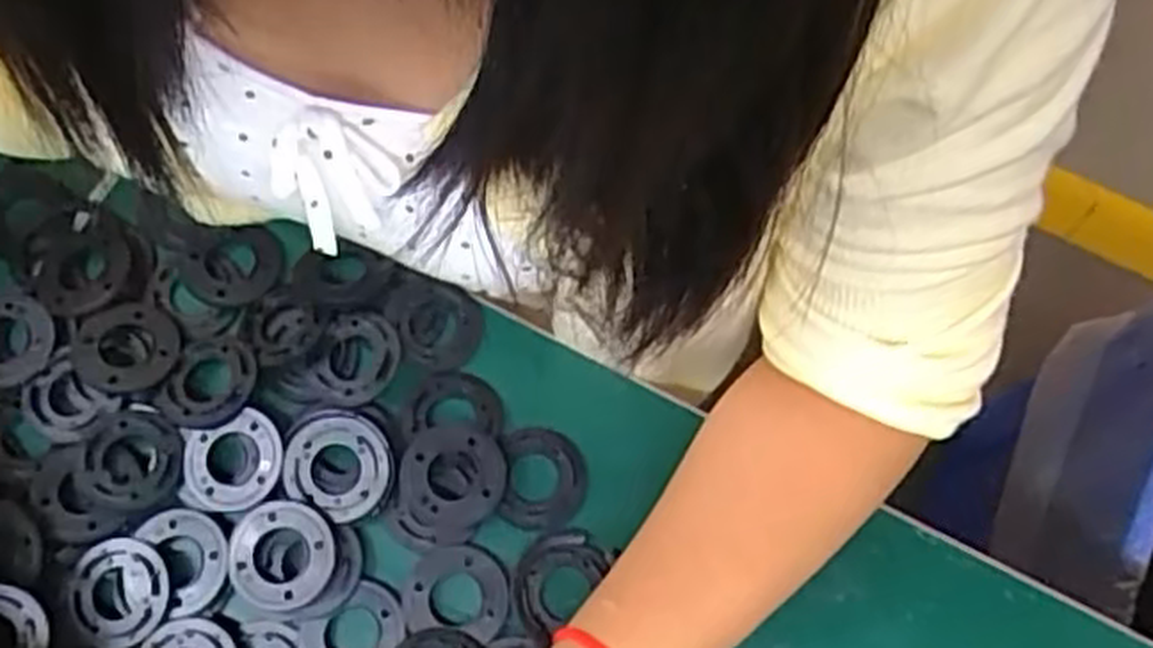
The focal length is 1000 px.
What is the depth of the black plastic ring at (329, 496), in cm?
43.2
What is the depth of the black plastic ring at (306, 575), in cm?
42.1
